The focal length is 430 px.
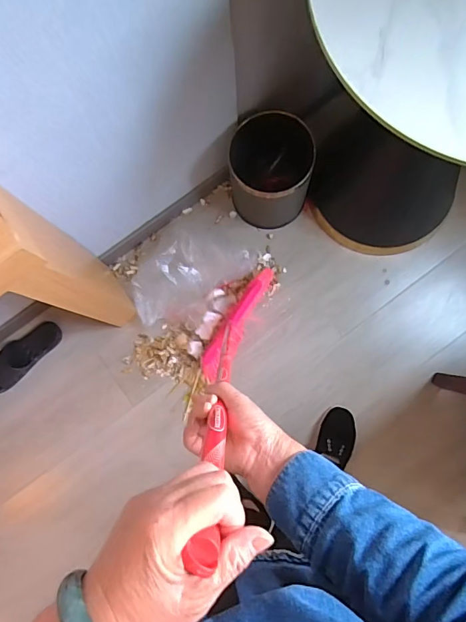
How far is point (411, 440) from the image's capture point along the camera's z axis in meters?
1.155

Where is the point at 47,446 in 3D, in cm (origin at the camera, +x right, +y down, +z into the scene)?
(-55.6, 40.6, 129.7)

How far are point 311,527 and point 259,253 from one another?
2.923 feet

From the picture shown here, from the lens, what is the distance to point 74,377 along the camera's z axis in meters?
1.257

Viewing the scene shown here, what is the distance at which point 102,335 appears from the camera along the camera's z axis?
4.005 feet

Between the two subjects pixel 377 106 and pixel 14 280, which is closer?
pixel 377 106

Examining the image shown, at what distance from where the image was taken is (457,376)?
3.532 ft

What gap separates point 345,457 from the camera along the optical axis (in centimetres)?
108.3

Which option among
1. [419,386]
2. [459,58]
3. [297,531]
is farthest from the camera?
[419,386]

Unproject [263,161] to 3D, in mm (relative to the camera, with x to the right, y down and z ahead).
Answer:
(78, -386, 1118)

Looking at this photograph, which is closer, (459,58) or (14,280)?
(459,58)

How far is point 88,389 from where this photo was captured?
1.259 metres

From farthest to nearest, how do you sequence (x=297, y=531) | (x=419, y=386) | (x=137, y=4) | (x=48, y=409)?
1. (x=48, y=409)
2. (x=419, y=386)
3. (x=137, y=4)
4. (x=297, y=531)

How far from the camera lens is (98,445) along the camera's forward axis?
127.8cm

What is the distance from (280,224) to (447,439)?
0.708 m

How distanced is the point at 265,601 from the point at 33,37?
2.139 ft

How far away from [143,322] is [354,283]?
0.586 meters

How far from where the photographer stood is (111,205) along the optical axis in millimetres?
1059

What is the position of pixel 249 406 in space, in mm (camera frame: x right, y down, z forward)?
(18, 102, 463)

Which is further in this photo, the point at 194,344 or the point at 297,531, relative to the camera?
the point at 194,344

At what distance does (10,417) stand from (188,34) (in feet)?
3.692

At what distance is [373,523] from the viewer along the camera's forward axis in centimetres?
36.0

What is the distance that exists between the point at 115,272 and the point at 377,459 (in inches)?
35.73
